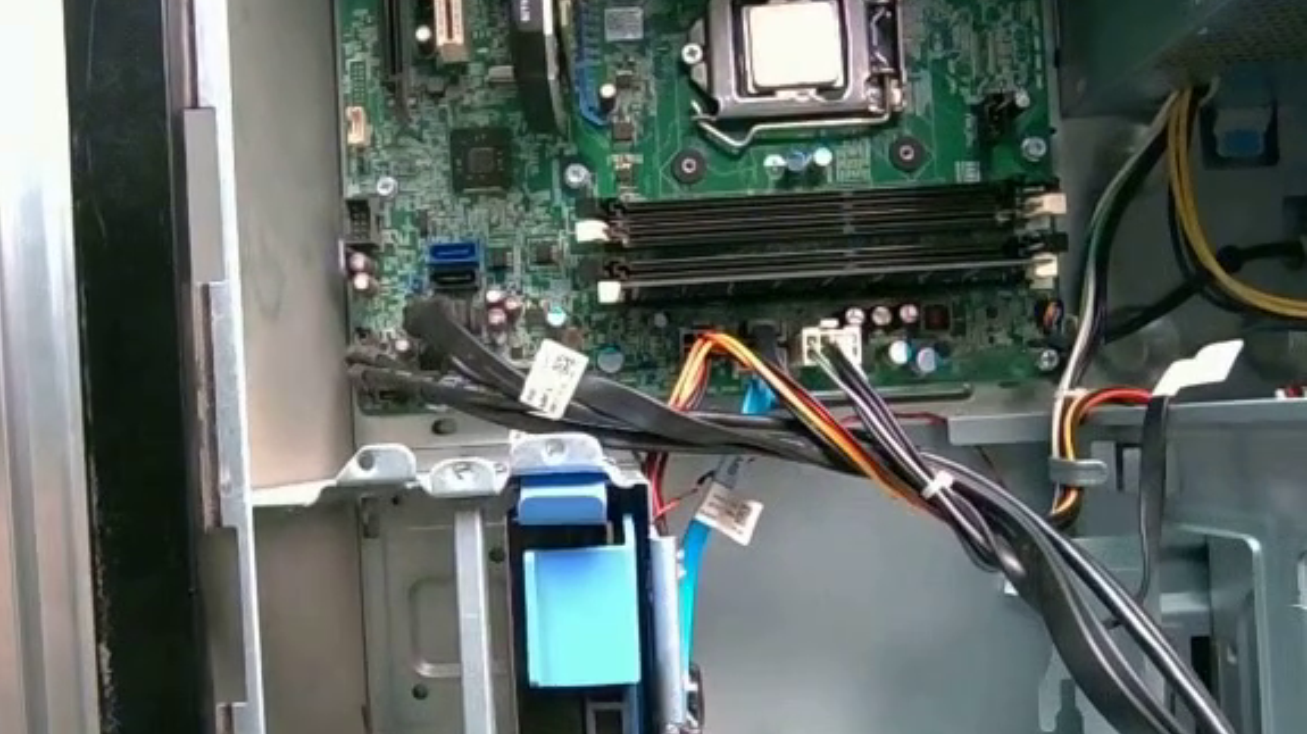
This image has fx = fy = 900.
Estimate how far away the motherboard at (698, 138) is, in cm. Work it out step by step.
Real size ≈ 24.3 cm
Edge pixels: (344, 138), (1051, 138)
Apparent size = 1051 - 344 = 707 px
Depth = focal length * real size / apparent size = 900 * 24.3 / 707 = 30.9 cm
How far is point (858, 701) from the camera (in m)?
0.327
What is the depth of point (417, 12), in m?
0.309
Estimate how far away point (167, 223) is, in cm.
15.5
